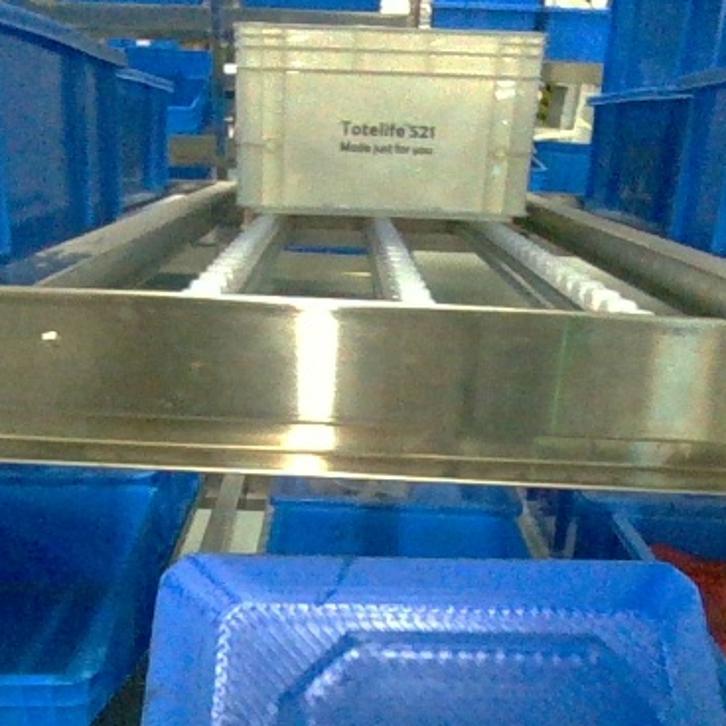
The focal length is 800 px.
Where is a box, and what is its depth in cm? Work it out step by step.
Position in the image: (362, 121)
Edges: (238, 116), (534, 127)
Size in pixels = sqrt((534 - 238)^2 + (127 - 116)^2) = 296 px
True size ≈ 36.4 cm
Depth = focal length * true size / size in pixels = 800 * 36.4 / 296 = 98.4 cm
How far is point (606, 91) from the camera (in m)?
1.151
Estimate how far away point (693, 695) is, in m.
0.063
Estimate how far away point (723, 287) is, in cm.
55.7
